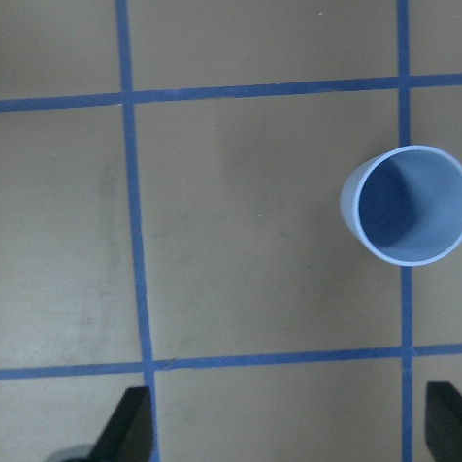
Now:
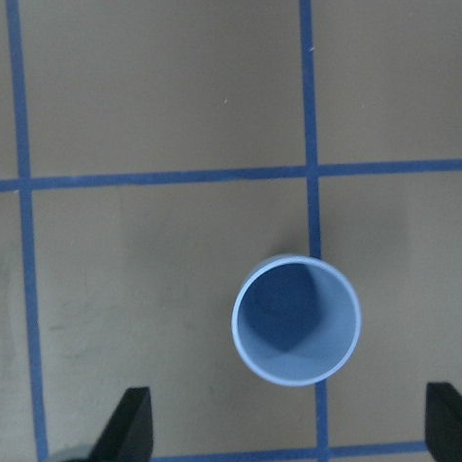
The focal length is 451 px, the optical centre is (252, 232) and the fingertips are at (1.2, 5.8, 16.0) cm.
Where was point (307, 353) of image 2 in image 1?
[410, 245]
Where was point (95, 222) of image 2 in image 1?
[194, 134]
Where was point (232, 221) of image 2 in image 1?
[325, 131]
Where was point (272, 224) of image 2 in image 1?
[364, 134]
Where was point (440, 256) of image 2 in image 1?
out of view
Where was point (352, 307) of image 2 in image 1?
out of view
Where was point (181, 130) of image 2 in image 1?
[276, 44]
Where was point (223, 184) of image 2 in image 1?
[317, 96]
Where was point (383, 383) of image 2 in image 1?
out of view
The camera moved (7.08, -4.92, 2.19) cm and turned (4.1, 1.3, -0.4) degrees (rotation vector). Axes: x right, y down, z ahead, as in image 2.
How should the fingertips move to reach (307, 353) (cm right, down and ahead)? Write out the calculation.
Match in image 1: (410, 245)
Lens distortion: small
Corrected for the turn = (410, 245) rotated by (-4.1, -1.3, 0.4) degrees = (399, 278)
Shift in x = 399 - 307 = 92 px
Pixels from centre = 399 - 252 = 147 px
Depth = (focal length × move right - pixels from centre × move ahead) / shift = (451 × 7.08 - 147 × 2.19) / 92 = (3193.08 - 321.93) / 92 = 2871.15 / 92 = 31.2 cm
Right of the camera = (x - centre x) × depth / focal length = (307 - 252) × 31.2 / 451 = 3.8 cm
Down from the camera = (y - centre y) × depth / focal length = (353 - 232) × 31.2 / 451 = 8.4 cm
Offset = (right, down, depth) - fingertips = (3.8, 8.4, 31.2) - (1.2, 5.8, 16.0) = (2.6, 2.6, 15.2) cm
Between the fingers? no
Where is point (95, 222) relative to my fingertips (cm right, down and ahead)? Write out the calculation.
Match in image 1: (194, 134)
Lens distortion: small
Corrected for the turn = (194, 134) rotated by (-4.1, -1.3, 0.4) degrees = (185, 167)
Shift in x = 185 - 95 = 90 px
Pixels from centre = 185 - 252 = -67 px
Depth = (focal length × move right - pixels from centre × move ahead) / shift = (451 × 7.08 - (-67) × 2.19) / 90 = (3193.08 - (-146.73)) / 90 = 3339.81 / 90 = 37.1 cm
Right of the camera = (x - centre x) × depth / focal length = (95 - 252) × 37.1 / 451 = -12.9 cm
Down from the camera = (y - centre y) × depth / focal length = (222 - 232) × 37.1 / 451 = -0.8 cm
Offset = (right, down, depth) - fingertips = (-12.9, -0.8, 37.1) - (1.2, 5.8, 16.0) = (-14.1, -6.6, 21.1) cm
Between the fingers? no
